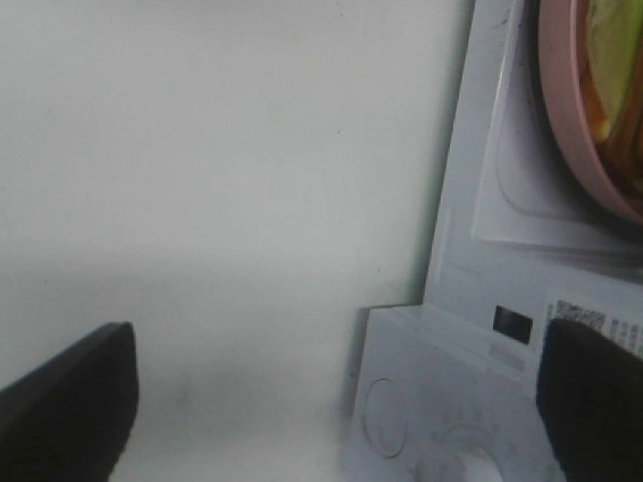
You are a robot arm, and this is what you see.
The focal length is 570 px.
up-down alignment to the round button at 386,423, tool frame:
down 13 centimeters
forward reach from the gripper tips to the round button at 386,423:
12 centimeters
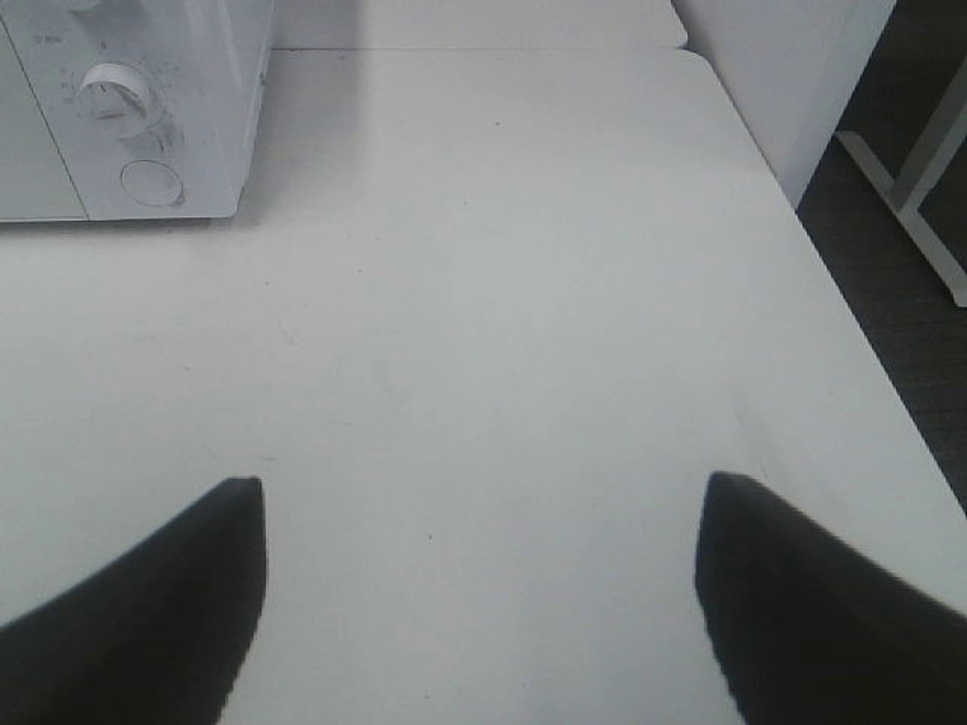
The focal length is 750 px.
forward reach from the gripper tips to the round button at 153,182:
38 centimeters
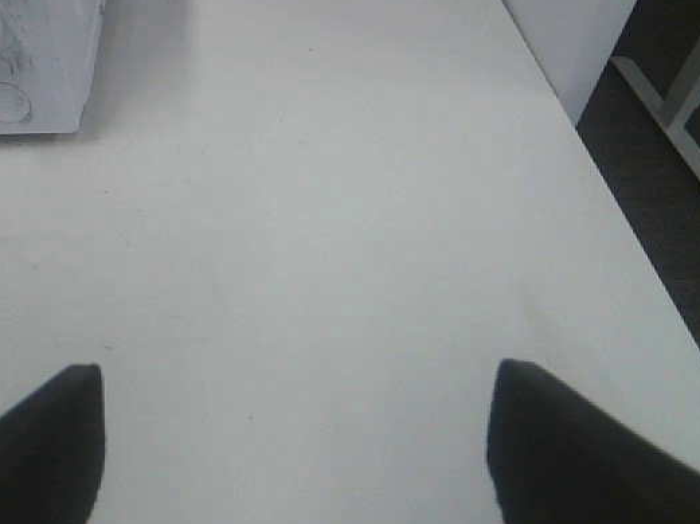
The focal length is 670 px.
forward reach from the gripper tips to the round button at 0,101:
38 centimeters
